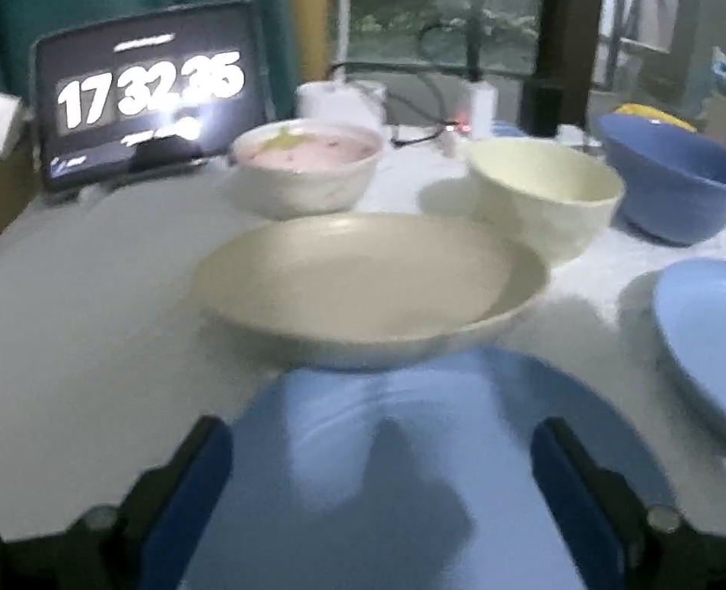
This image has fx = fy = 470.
Is the beige plate at (374, 285) less than 10 centimeters out from the lens?
A: Yes B: No
Answer: B: No
What's the depth to the surface at (428, 588)?
A: 4.5 centimeters B: 14.7 centimeters C: 2.5 centimeters D: 8.1 centimeters
Answer: B: 14.7 centimeters
camera to the surface at (502, 560) longer than camera to the surface at (663, 373)?
A: Yes B: No
Answer: B: No
Which of the surface at (73, 124) and the surface at (552, 535) is at the front, depth-wise?
A: the surface at (73, 124) B: the surface at (552, 535)
Answer: B: the surface at (552, 535)
Need to know the nearer one: the surface at (371, 200) or the surface at (628, 377).
A: the surface at (628, 377) B: the surface at (371, 200)
Answer: A: the surface at (628, 377)
